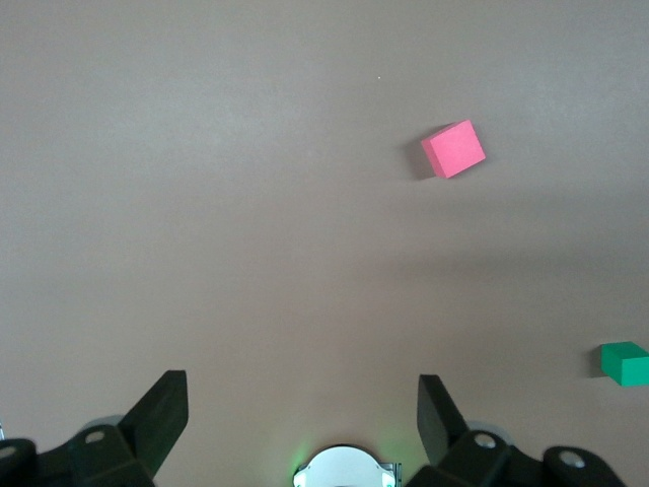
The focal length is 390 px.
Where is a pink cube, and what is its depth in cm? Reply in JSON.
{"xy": [453, 149], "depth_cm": 53.6}
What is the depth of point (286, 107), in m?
0.585
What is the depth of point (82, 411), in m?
0.718
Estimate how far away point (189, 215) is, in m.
0.627
